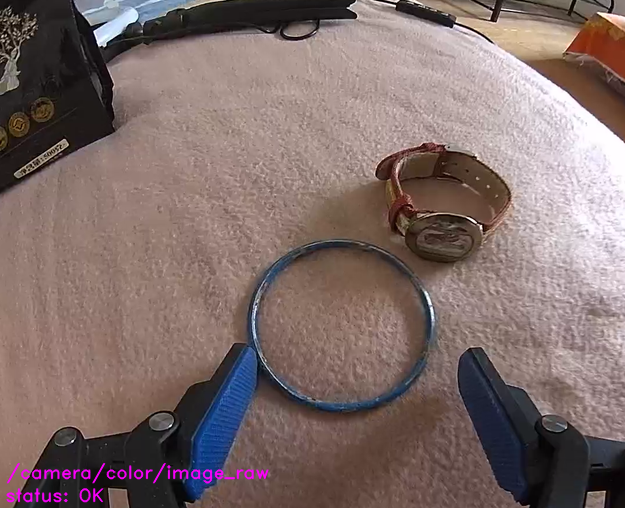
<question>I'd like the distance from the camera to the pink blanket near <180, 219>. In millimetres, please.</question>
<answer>159</answer>
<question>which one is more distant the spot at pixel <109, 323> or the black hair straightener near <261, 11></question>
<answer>black hair straightener near <261, 11></answer>
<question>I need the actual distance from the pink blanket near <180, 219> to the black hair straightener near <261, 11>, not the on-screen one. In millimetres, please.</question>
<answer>244</answer>
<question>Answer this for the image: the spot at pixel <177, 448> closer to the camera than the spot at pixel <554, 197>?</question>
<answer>Yes.</answer>
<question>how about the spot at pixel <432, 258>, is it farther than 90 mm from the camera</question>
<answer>Yes.</answer>
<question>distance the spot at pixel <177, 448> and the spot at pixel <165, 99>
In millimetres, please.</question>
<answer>227</answer>
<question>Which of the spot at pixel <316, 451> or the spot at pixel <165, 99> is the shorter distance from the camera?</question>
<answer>spot at pixel <316, 451></answer>
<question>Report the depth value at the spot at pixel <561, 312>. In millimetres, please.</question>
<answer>131</answer>
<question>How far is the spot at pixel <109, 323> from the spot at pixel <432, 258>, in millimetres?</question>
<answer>140</answer>
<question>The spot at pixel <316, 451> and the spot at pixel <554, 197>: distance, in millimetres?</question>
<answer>183</answer>
